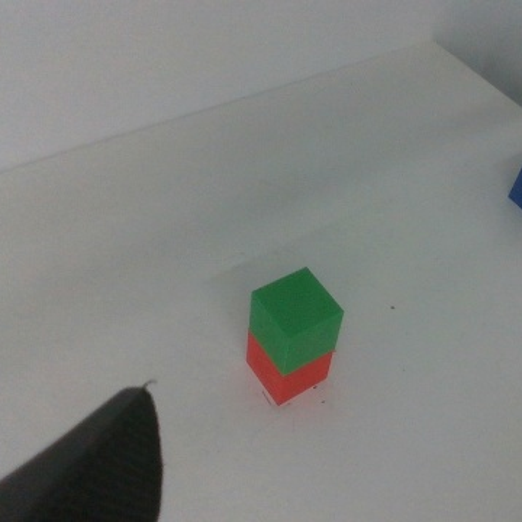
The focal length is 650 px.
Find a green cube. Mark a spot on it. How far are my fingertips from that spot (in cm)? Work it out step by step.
Where the fingertips would meet: at (365, 422), depth ≈ 11.9 cm
Green cube: at (297, 313), depth ≈ 47.3 cm
Ahead = object depth − fingertip depth = 47.3 − 11.9 = 35.4 cm
Right of the fingertips ≈ -3.8 cm
Down from the fingertips ≈ 0.7 cm
Total distance = √(ahead² + right² + down²) = √(35.4² + (-3.8)² + 0.7²) = 35.6 cm
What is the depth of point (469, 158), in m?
0.755
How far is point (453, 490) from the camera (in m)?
0.503
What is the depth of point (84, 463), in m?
0.089
